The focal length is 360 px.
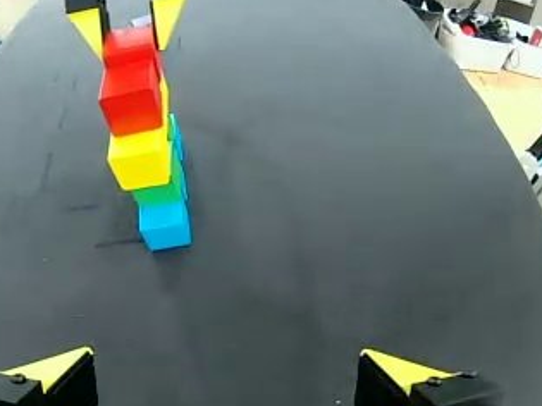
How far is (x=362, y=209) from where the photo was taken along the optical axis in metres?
0.27

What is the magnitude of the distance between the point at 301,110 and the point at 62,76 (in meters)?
0.30

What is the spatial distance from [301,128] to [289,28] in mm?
188

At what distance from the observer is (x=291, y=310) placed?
23.0 centimetres

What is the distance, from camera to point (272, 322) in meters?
0.23

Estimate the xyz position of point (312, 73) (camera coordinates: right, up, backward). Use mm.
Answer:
(47, 139, -370)

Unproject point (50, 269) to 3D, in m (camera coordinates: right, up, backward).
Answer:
(-0.171, -0.051, -0.242)

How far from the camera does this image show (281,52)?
1.288 ft

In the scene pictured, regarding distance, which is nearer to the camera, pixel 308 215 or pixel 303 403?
pixel 303 403

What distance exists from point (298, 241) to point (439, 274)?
109mm

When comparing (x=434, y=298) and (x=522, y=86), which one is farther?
(x=522, y=86)

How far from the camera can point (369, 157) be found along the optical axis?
0.30 m

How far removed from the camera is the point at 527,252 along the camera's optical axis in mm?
251

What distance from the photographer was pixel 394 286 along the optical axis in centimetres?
23.8

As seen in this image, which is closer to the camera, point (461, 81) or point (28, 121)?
point (28, 121)

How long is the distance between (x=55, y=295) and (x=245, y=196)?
16.5 centimetres

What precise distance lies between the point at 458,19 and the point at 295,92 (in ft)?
5.96

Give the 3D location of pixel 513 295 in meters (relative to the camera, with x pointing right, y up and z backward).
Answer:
(0.193, -0.067, -0.231)

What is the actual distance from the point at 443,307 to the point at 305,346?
4.05 inches

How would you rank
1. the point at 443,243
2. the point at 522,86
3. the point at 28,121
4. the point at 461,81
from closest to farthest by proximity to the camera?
the point at 443,243, the point at 28,121, the point at 461,81, the point at 522,86

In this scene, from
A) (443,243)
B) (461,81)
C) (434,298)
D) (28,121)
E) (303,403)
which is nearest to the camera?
(303,403)

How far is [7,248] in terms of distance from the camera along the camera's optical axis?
0.25 m

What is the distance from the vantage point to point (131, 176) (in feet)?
0.65
